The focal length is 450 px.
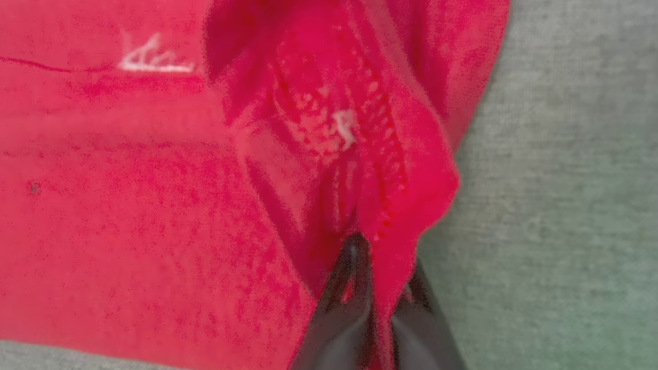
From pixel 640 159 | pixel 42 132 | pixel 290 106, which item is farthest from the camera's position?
pixel 42 132

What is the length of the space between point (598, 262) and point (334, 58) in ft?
0.229

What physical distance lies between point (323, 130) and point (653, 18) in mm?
69

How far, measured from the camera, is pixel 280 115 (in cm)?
10.3

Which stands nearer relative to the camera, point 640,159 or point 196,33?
point 640,159

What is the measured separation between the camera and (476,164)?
9.1 cm

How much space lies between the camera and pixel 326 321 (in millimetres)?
78

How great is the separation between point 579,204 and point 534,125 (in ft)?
0.060

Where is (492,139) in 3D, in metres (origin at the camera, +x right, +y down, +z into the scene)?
(0.034, -0.010, 0.089)

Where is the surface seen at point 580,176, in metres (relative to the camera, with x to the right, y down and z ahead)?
(0.050, -0.002, 0.084)

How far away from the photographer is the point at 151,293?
11.9 centimetres

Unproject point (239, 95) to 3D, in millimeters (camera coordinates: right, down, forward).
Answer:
(-20, -20, 104)

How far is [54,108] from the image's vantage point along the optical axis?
4.87 inches

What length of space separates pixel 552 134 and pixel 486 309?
0.128 ft

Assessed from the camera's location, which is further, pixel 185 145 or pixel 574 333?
pixel 185 145

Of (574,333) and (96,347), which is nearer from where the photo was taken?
(574,333)

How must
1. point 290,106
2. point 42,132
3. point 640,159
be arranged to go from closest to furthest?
point 640,159 < point 290,106 < point 42,132

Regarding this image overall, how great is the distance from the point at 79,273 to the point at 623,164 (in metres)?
0.137

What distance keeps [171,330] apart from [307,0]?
8.9 centimetres

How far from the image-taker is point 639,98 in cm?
8.0

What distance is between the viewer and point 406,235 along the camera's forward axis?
0.294 feet

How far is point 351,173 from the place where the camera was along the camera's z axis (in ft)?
0.324

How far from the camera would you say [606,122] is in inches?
3.23
